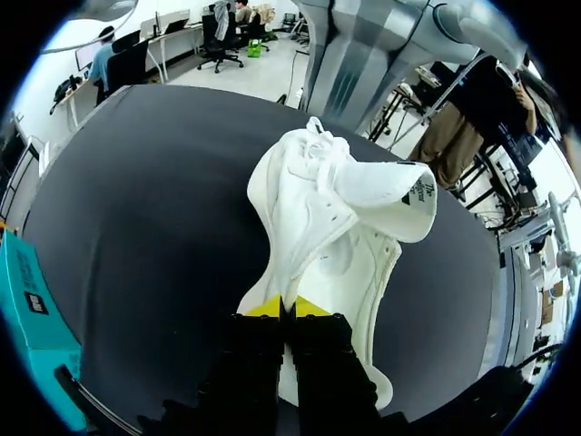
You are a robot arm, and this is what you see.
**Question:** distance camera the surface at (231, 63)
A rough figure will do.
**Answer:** 209 cm

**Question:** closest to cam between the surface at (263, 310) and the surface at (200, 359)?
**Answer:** the surface at (263, 310)

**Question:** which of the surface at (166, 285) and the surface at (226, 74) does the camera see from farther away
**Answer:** the surface at (226, 74)

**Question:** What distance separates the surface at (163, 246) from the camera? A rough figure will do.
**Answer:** 23 cm

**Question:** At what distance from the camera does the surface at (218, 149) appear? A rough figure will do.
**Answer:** 32 cm

